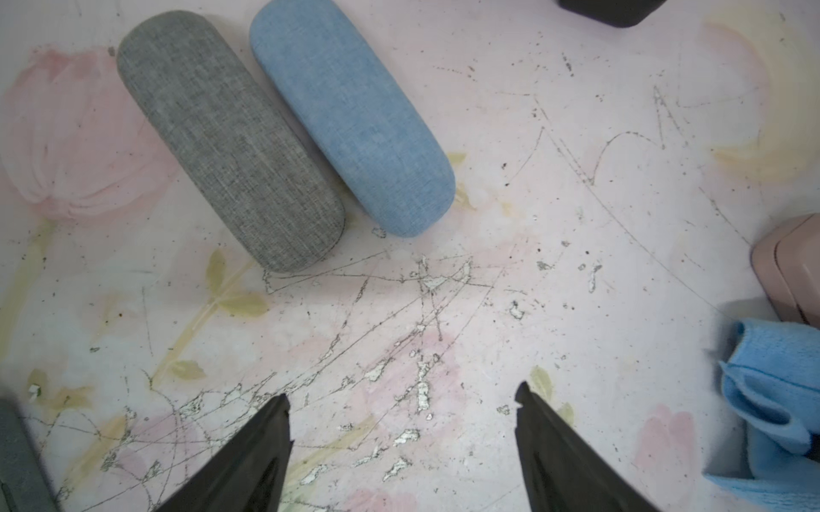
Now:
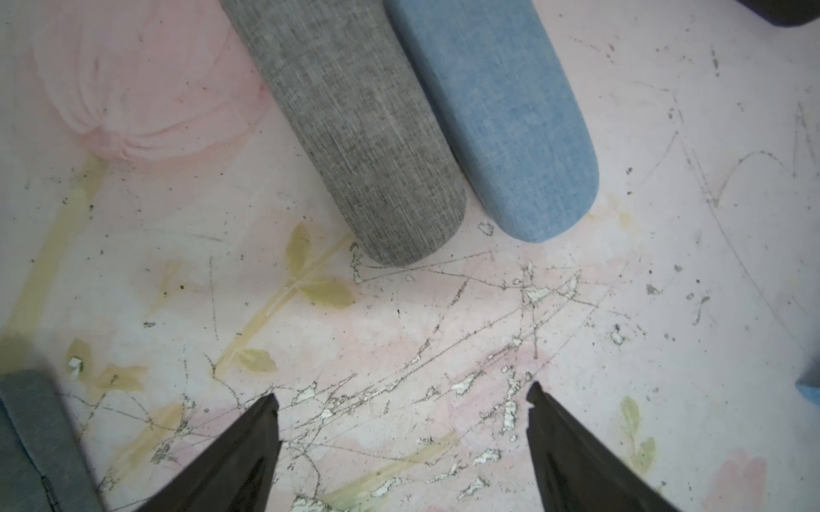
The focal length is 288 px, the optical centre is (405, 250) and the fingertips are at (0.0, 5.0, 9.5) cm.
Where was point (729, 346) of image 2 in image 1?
[630, 308]
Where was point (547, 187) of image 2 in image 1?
[402, 189]
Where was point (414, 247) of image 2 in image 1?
[296, 253]
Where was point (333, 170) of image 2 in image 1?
[220, 201]
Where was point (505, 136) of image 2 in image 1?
[359, 155]
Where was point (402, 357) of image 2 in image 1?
[316, 353]
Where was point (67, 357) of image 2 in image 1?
[27, 385]
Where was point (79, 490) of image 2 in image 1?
[36, 497]
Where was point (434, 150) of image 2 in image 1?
[302, 174]
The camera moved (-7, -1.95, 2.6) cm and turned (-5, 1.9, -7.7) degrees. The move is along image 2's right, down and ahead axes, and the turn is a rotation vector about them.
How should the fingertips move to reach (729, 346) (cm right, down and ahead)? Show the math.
Match in image 1: (630, 308)
Lens distortion: small
Without the rotation = (630, 308) rotated by (5, -1.9, 7.7) degrees = (604, 309)
Parallax in x = 604 - 729 = -125 px
Pixels from centre = 604 - 405 = 199 px
Depth = (focal length × move right - pixels from centre × move ahead) / parallax = (288 × (-7) - 199 × 2.6) / (-125) = (-2016 - 517.4) / (-125) = -2533.4 / (-125) = 20.3 cm
Right of the camera ≈ 23.0 cm
Down from the camera ≈ 6.4 cm
Offset = (right, down, depth) - fingertips = (23.0, 6.4, 20.3) - (0.0, 5.0, 9.5) = (23.0, 1.4, 10.8) cm
Between the fingers? no
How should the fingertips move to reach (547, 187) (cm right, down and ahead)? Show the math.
Match in image 1: (402, 189)
Lens distortion: small
Without the rotation = (402, 189) rotated by (5, -1.9, 7.7) degrees = (402, 162)
Parallax in x = 402 - 547 = -145 px
Pixels from centre = 402 - 405 = -3 px
Depth = (focal length × move right - pixels from centre × move ahead) / parallax = (288 × (-7) - (-3) × 2.6) / (-145) = (-2016 - (-7.8)) / (-145) = -2008.2 / (-145) = 13.8 cm
Right of the camera ≈ 6.9 cm
Down from the camera ≈ -2.8 cm
Offset = (right, down, depth) - fingertips = (6.9, -2.8, 13.8) - (0.0, 5.0, 9.5) = (6.9, -7.8, 4.3) cm
Between the fingers? no
